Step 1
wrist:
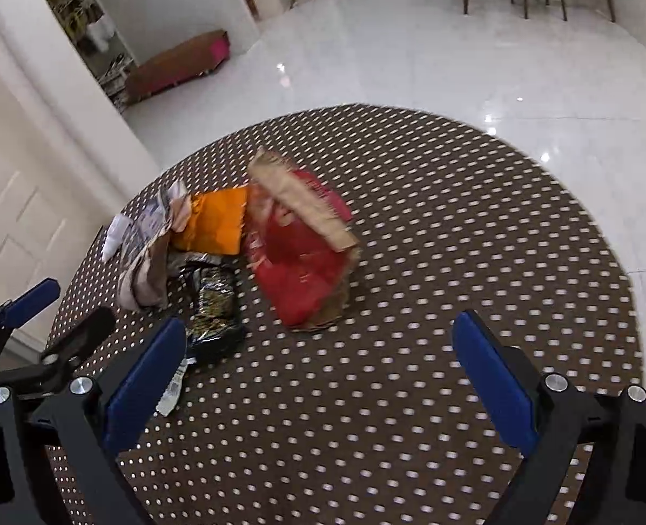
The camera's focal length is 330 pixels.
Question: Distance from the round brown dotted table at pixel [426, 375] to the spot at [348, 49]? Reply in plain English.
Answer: Around 252.1cm, point to point.

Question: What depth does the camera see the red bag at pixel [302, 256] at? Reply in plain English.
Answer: Somewhere near 22.8cm.

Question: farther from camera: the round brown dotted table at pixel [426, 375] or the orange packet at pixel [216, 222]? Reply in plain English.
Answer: The orange packet lies farther out.

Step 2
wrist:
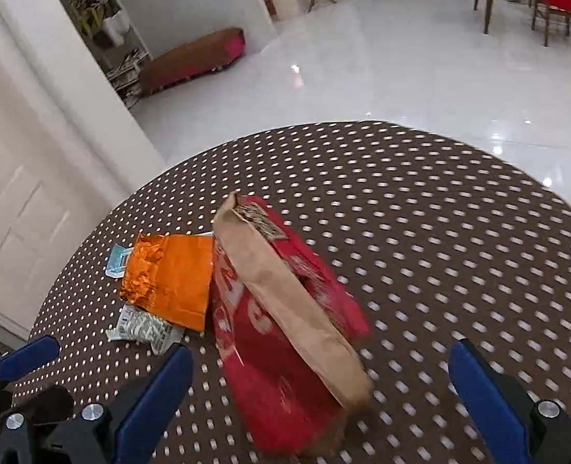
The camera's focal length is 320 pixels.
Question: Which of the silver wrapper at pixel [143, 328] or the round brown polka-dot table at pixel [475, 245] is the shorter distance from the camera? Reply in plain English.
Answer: It's the round brown polka-dot table.

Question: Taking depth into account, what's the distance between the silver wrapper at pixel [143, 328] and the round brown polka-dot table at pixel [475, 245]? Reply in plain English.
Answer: Just about 23.1cm.

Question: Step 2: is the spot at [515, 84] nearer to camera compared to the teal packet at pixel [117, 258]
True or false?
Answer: False.

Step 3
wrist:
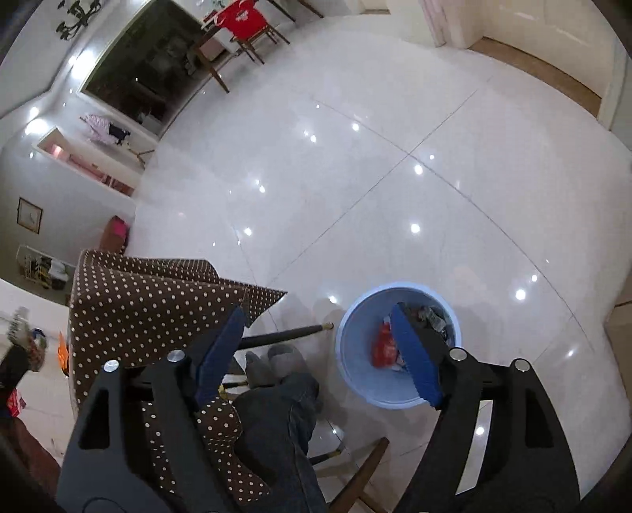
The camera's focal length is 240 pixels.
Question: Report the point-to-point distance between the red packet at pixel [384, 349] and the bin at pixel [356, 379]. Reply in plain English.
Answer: Somewhere around 12.3cm.

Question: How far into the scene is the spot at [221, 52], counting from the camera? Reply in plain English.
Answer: Around 327.4cm.

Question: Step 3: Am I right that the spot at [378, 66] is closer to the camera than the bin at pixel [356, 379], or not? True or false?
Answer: False.

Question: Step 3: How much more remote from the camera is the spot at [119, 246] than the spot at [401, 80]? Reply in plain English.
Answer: The spot at [119, 246] sits 150.5cm further back.

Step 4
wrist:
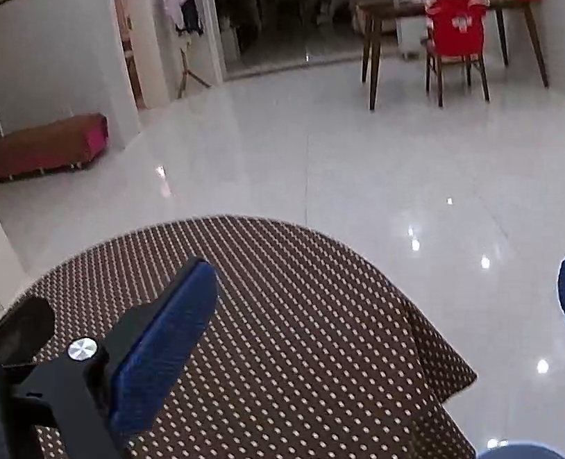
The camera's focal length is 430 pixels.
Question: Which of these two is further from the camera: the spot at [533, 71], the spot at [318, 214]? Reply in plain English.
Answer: The spot at [533, 71], it's more distant.

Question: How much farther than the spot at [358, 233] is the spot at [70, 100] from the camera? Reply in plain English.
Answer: 150.7cm.

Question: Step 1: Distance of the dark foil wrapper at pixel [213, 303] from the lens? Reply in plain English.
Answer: 25.9cm from the camera.

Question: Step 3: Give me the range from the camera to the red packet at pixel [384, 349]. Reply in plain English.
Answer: Roughly 58.7cm.

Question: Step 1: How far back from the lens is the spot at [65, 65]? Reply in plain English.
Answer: Estimated at 108.0cm.

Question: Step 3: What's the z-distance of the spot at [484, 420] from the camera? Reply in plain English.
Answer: 45.0cm or so.

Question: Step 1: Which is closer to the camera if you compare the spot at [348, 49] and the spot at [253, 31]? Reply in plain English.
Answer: That's the spot at [348, 49].

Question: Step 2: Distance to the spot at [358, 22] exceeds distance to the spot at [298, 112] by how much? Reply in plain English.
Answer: My estimate is 89.2cm.

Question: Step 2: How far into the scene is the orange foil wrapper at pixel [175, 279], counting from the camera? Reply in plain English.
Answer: About 21.9cm from the camera.

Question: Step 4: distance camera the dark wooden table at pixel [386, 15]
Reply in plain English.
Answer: I'd say 285.7cm.

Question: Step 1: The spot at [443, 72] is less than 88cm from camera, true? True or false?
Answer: False.

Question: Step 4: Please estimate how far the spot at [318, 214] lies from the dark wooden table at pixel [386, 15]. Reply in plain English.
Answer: I get 181.5cm.

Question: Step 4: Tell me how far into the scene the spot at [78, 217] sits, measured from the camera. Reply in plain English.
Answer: 255.2cm or so.

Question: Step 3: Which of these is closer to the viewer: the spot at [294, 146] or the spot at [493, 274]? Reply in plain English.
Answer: The spot at [493, 274] is nearer the lens.

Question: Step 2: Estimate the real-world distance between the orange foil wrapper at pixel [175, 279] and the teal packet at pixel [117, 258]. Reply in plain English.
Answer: roughly 11.4cm

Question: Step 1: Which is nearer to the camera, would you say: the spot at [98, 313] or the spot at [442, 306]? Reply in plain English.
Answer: I'd say the spot at [98, 313].

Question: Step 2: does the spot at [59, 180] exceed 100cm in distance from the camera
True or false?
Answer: True.

